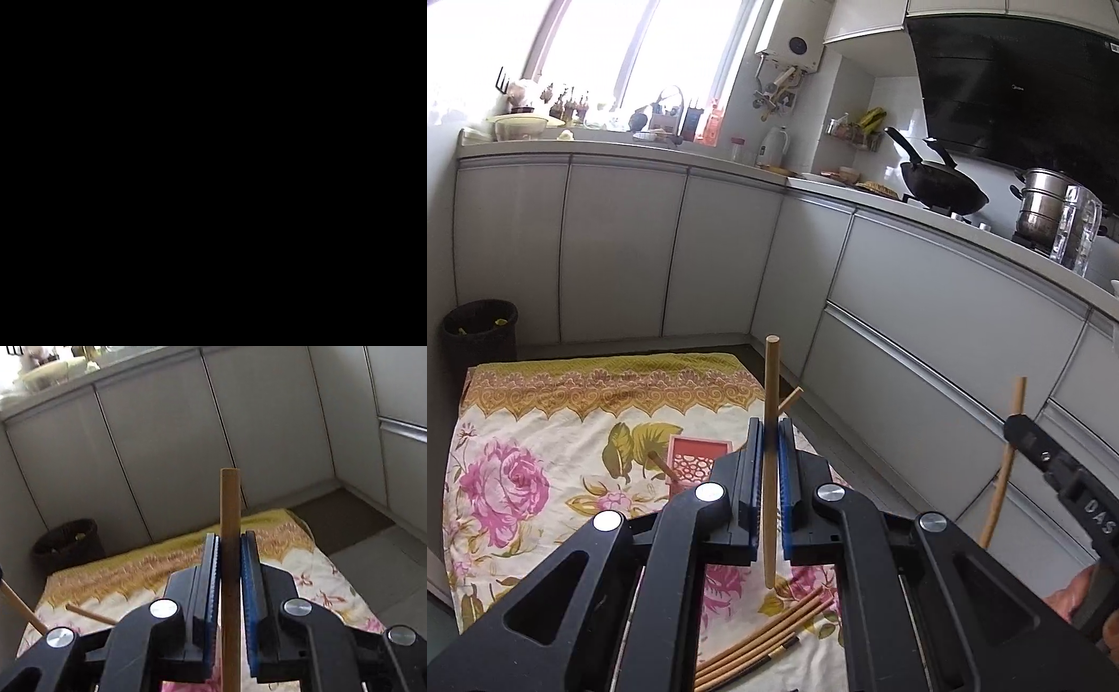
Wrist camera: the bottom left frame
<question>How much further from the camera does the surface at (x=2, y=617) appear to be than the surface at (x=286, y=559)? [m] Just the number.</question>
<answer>0.18</answer>
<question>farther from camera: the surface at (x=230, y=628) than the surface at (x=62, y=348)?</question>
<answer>No</answer>
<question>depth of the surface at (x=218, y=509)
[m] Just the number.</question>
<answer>1.33</answer>
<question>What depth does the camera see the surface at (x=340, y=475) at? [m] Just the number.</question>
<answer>1.30</answer>
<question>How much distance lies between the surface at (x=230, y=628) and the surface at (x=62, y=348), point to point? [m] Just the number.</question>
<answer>1.81</answer>
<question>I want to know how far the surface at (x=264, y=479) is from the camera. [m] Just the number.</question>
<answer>1.31</answer>
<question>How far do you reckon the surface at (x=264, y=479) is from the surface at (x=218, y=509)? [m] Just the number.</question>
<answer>0.22</answer>
